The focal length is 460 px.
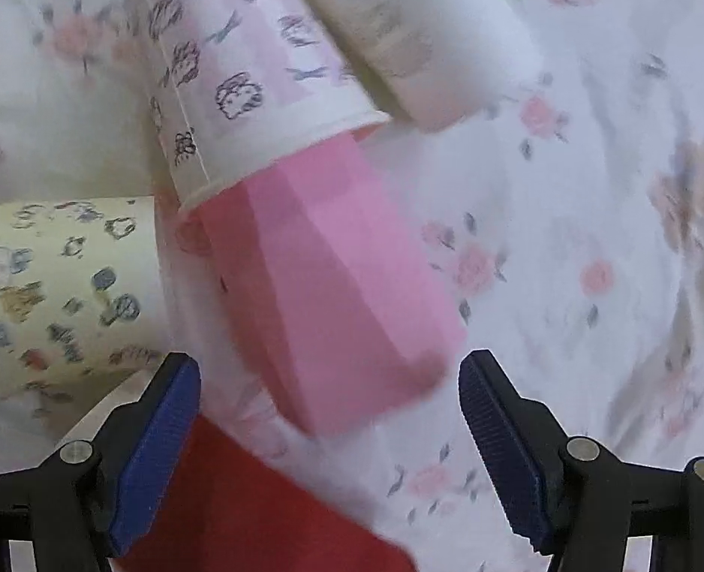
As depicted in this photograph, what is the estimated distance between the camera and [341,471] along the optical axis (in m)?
0.191

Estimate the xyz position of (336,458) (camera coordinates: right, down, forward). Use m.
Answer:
(-0.006, 0.074, 0.190)

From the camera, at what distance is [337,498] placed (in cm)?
19.2

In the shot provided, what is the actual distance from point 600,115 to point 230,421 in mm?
219

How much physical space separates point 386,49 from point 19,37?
155 mm

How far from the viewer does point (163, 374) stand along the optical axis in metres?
0.106

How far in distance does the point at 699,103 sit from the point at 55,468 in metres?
0.324

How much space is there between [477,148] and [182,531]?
0.178 m

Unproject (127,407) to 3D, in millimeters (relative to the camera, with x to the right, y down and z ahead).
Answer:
(-49, 28, 91)

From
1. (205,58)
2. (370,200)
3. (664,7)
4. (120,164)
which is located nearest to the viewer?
(205,58)

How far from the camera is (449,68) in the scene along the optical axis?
0.125 metres

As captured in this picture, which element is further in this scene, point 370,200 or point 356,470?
point 356,470

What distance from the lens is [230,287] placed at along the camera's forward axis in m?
0.129

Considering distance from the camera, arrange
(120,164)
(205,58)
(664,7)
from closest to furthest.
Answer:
1. (205,58)
2. (120,164)
3. (664,7)

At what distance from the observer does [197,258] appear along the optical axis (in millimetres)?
168

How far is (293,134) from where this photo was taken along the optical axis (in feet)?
0.353

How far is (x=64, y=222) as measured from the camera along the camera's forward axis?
113mm

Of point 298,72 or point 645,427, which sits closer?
point 298,72

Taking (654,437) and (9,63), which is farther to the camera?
(654,437)

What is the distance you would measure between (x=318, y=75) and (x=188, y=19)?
3.9 centimetres

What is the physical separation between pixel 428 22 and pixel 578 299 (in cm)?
14.5

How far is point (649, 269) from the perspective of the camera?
0.207 meters

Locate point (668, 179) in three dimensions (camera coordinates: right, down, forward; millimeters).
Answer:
(173, -52, 203)
